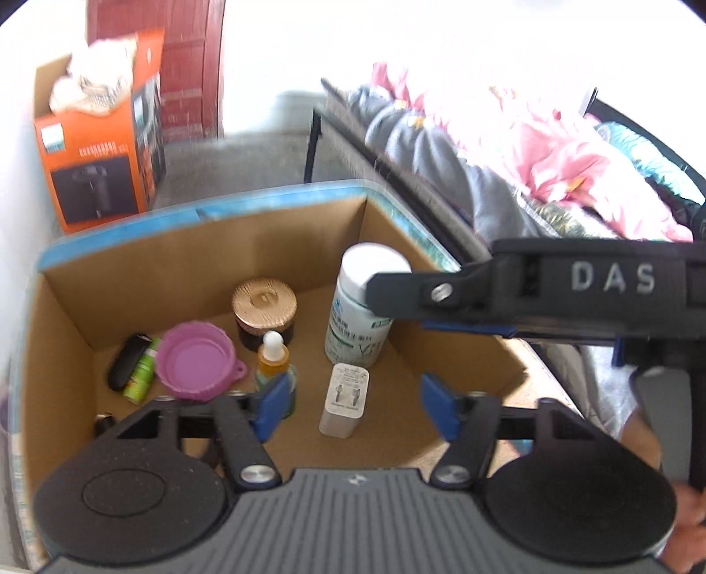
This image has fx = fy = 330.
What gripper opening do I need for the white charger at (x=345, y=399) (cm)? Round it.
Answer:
3
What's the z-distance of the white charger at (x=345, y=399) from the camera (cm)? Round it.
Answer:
22
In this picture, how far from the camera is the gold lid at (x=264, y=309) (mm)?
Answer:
271
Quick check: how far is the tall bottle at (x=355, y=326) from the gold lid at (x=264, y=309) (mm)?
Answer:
81
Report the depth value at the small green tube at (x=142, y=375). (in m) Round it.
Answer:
0.23
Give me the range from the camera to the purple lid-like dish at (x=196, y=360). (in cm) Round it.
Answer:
26
